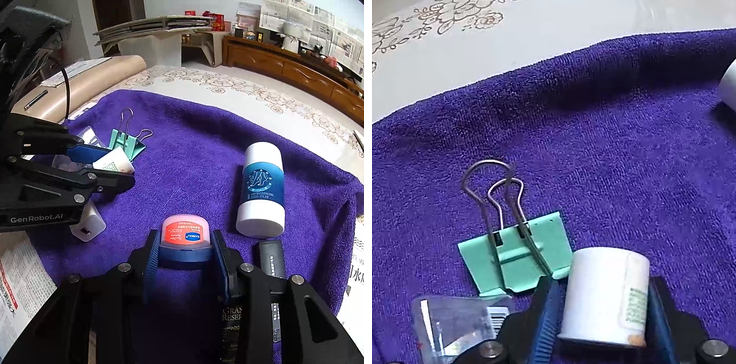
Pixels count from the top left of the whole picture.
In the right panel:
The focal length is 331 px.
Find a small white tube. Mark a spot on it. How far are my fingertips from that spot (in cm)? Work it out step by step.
Where the fingertips would meet: at (600, 289), depth ≈ 13.1 cm
Small white tube: at (603, 294), depth ≈ 9.8 cm
Ahead = object depth - fingertip depth = 9.8 - 13.1 = -3.3 cm
Right of the fingertips ≈ 0.1 cm
Down from the fingertips ≈ -0.7 cm
Distance = √(ahead² + right² + down²) = √((-3.3)² + 0.1² + (-0.7)²) = 3.4 cm
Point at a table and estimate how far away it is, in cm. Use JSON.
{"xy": [521, 8], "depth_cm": 23.7}
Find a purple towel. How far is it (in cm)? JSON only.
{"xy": [634, 130], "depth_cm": 16.4}
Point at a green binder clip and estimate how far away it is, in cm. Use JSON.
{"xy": [513, 253], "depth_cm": 11.9}
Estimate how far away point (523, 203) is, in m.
0.145
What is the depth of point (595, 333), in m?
0.093
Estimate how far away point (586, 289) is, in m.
0.101
